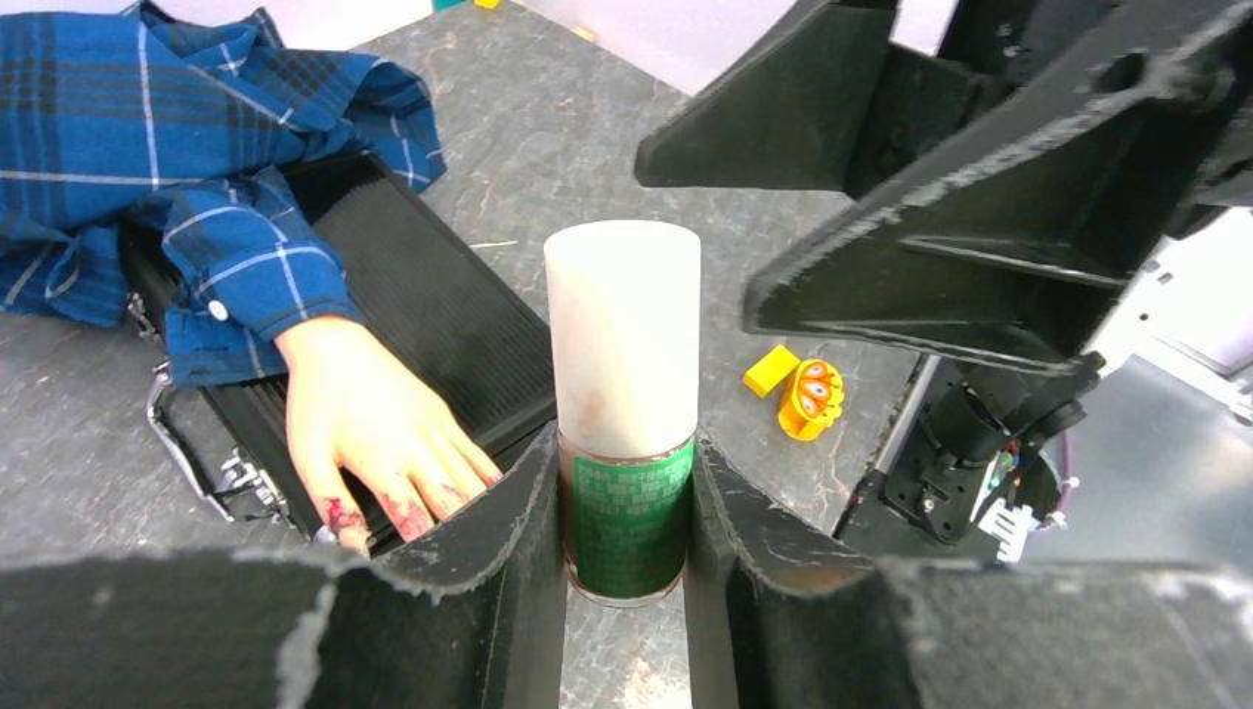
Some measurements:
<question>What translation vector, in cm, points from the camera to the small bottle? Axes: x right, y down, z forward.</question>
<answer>(-0.2, -1.2, 8.5)</answer>
